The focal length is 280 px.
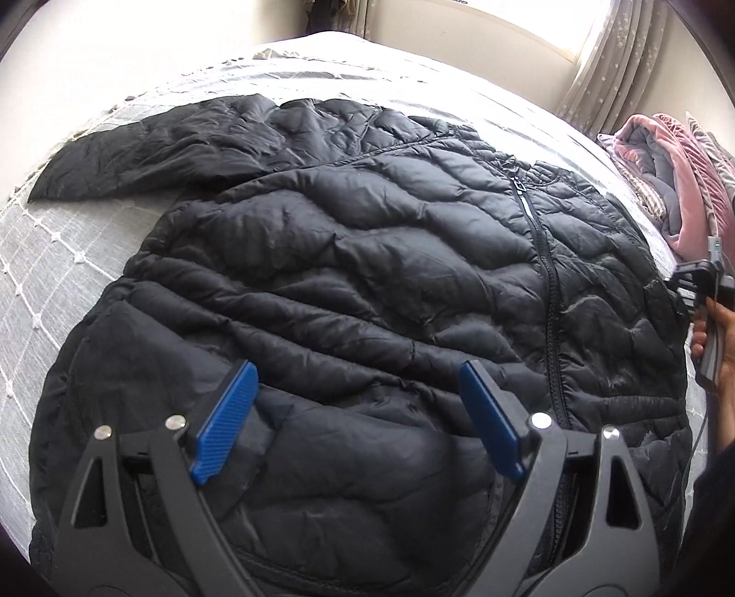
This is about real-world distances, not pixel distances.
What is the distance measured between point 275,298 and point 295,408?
2.06 inches

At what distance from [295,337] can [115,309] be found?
98mm

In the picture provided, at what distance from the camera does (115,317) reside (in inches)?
4.05

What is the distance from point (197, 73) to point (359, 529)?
0.76 meters

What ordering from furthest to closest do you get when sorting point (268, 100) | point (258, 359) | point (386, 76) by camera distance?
1. point (386, 76)
2. point (268, 100)
3. point (258, 359)

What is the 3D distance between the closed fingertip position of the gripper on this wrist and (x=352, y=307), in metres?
0.03

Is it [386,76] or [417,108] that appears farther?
[386,76]

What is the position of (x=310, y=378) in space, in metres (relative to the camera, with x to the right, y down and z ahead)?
(-0.020, 0.037, 0.117)

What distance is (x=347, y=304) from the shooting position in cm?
13.6

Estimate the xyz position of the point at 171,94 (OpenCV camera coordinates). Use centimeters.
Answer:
(-33.1, -35.3, 33.3)

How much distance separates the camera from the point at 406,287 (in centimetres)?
14.6

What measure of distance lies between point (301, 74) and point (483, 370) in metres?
0.58

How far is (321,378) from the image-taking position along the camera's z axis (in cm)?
11.7

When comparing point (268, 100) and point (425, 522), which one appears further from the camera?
point (268, 100)

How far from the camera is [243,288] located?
134 mm

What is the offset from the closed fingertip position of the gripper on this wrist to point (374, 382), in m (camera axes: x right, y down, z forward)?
(0.008, 0.005, -0.012)

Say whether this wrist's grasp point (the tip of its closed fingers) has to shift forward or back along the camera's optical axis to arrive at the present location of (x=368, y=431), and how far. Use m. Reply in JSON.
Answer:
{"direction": "back", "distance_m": 0.034}

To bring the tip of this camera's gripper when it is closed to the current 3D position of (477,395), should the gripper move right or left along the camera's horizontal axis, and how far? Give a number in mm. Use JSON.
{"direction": "right", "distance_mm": 42}

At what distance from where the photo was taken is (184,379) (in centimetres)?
9.3

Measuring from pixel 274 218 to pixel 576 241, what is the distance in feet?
0.80

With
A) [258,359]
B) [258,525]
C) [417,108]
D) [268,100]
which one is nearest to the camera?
[258,525]

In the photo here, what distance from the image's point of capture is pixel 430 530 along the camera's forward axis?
75mm

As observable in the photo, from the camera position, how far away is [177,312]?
115 millimetres

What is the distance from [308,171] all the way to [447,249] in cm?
10.1

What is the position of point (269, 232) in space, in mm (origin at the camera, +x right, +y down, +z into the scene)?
(-45, -31, 141)

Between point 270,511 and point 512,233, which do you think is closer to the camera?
point 270,511

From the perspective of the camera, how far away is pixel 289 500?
0.250 ft
